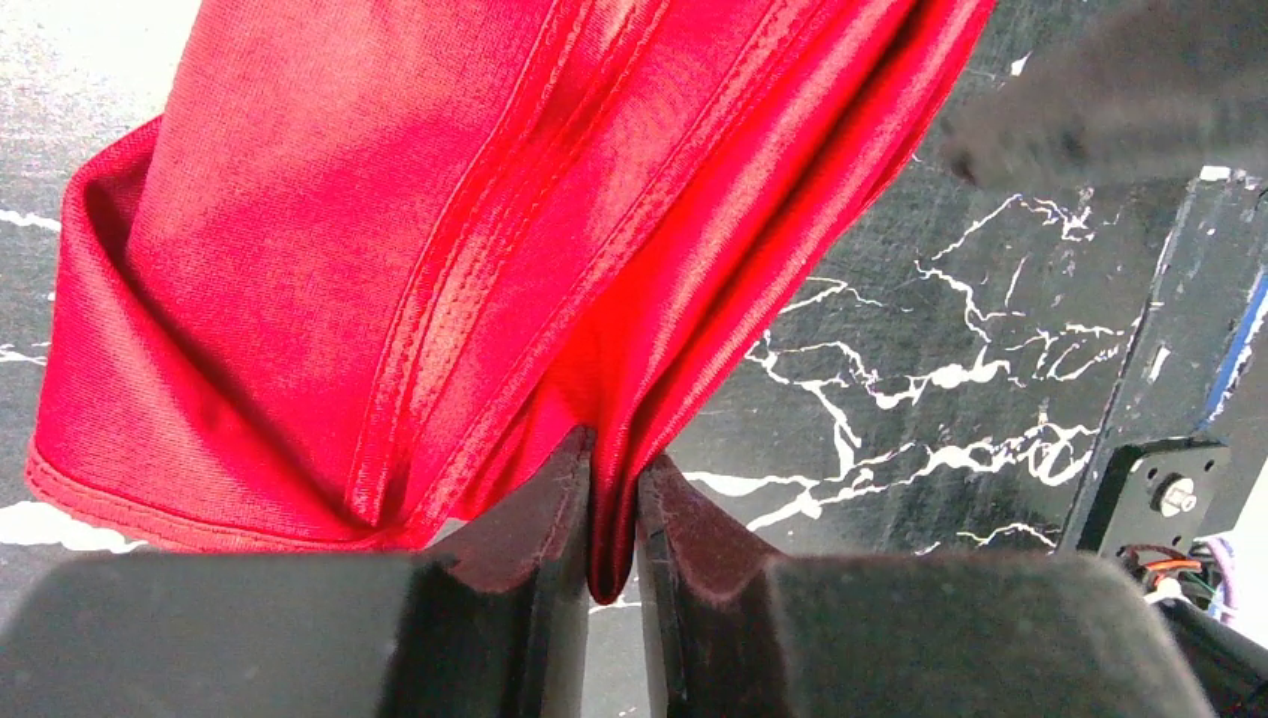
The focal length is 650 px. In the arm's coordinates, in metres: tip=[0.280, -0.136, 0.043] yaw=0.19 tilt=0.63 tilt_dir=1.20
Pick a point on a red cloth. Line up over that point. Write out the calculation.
Red cloth: pixel (464, 220)
Where the gripper would land: (581, 404)
Error right in the picture ≈ -0.027 m
Error up in the picture ≈ 0.049 m
Picture right, in the arm's axes = (cos(yaw), sin(yaw)) = (cos(0.19), sin(0.19)) = (0.982, 0.189)
Picture up, in the arm's axes = (-sin(yaw), cos(yaw)) = (-0.189, 0.982)
Move = error right × picture right + error up × picture up = -0.027 × (0.982, 0.189) + 0.049 × (-0.189, 0.982) = (-0.036, 0.043) m
Goal = tip + move = (0.280, -0.136) + (-0.036, 0.043) = (0.244, -0.093) m
Length of the move = √((-0.036)² + 0.043²) = 0.056 m
Lined up already (within 0.02 m)? 0.056 ≥ 0.02, so no
